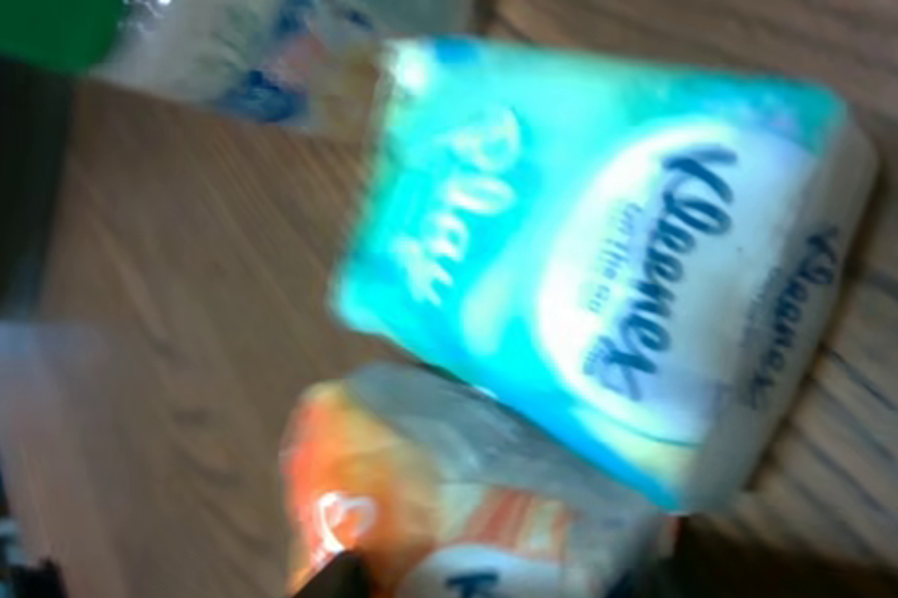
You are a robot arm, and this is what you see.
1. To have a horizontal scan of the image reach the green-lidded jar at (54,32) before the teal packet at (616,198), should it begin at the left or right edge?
left
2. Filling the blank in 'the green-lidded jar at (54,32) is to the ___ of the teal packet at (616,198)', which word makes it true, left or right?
left
